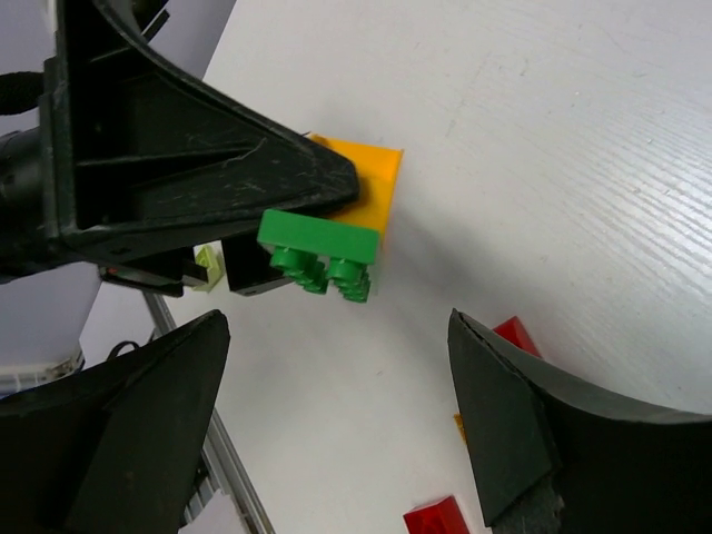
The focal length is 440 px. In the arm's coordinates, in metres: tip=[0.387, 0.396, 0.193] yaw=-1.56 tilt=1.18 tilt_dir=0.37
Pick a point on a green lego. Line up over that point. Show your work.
Green lego: pixel (295, 238)
Going straight down, the gripper lands at: (518, 333)
Offset right in the picture ≈ 0.018 m (as if seen from straight overhead; perspective puts the point's pixel left of the landing spot)
Offset up in the picture ≈ 0.020 m
Picture right, in the arm's axes = (cos(yaw), sin(yaw)) = (cos(-1.56), sin(-1.56)) = (0.011, -1.000)
Picture up, in the arm's axes = (-sin(yaw), cos(yaw)) = (1.000, 0.011)
Move = offset right * picture right + offset up * picture up = 0.018 * (0.011, -1.000) + 0.020 * (1.000, 0.011) = (0.020, -0.018) m
Goal = tip + move = (0.387, 0.396) + (0.020, -0.018) = (0.407, 0.378) m
Length of the move = sqrt(0.020^2 + (-0.018)^2) = 0.027 m
Lined up before the move (within 0.02 m)? 0.027 >= 0.02, so no
